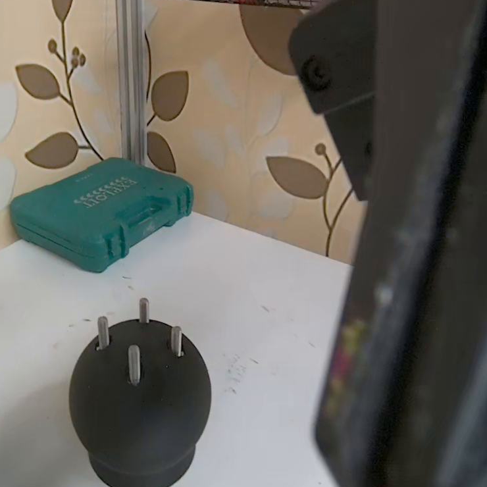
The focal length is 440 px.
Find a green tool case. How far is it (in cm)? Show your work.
Location: (93, 214)
Edges: (35, 244), (186, 181)
Apparent size = √((186 − 35)² + (244 − 181)²) = 164 px
Real size ≈ 26.2 cm
Distance from the camera = focal length × real size ÷ apparent size = 440 × 26.2 ÷ 164 = 70.3 cm
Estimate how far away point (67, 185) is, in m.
0.716
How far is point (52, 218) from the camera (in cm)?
62.8
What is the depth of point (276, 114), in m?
0.701
